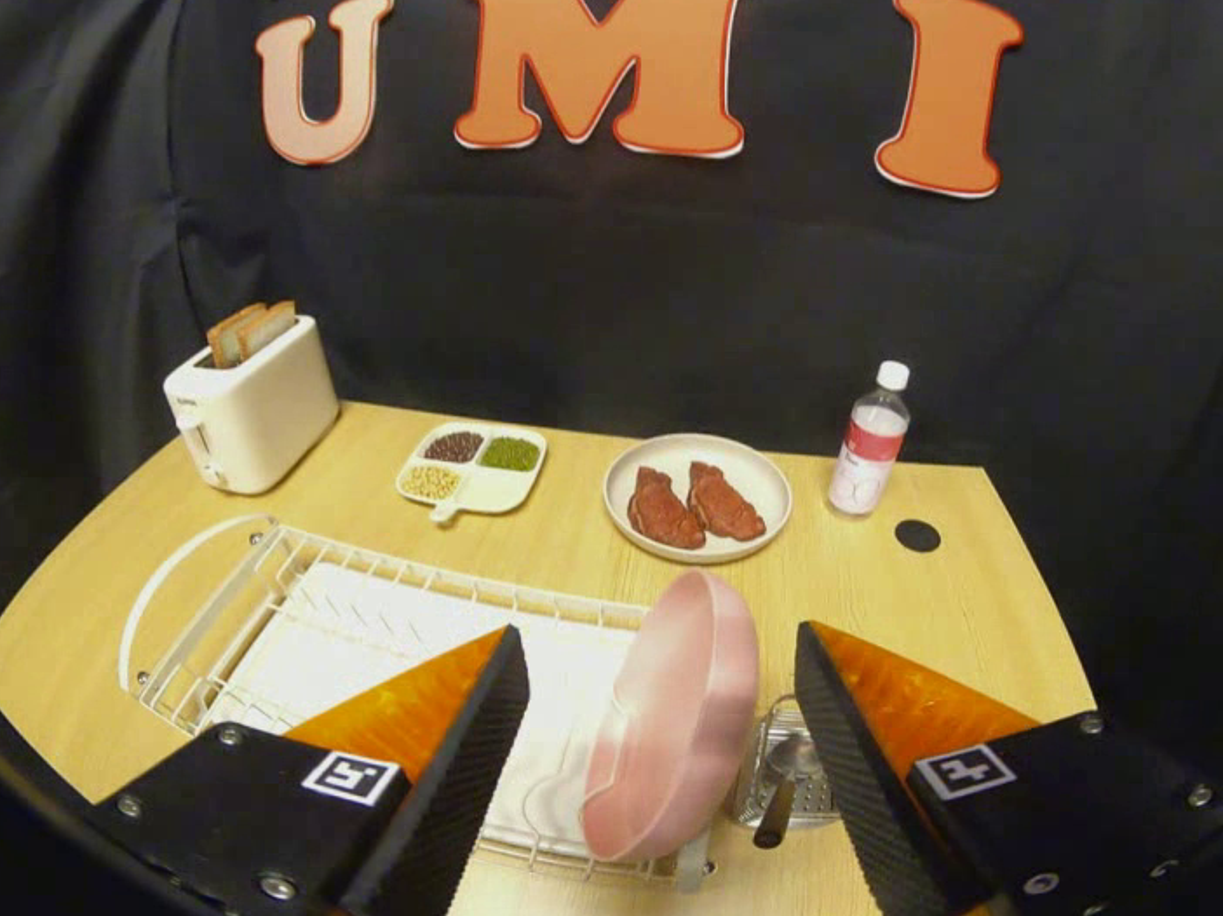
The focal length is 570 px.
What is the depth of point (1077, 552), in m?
0.71
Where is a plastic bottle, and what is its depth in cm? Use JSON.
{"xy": [877, 417], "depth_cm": 49.7}
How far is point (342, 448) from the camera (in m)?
0.60
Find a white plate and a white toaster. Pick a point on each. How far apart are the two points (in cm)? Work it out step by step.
White plate: at (753, 478), depth ≈ 59.3 cm
White toaster: at (258, 408), depth ≈ 48.3 cm
Difference across the image ≈ 51.8 cm
Depth difference = 59.3 − 48.3 = 11.0 cm
Total distance = √(difference across the image² + depth difference²) = √(51.8² + 11.0²) = 53.0 cm
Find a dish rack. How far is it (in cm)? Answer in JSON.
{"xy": [319, 594], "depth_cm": 40.5}
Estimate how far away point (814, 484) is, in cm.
59.9
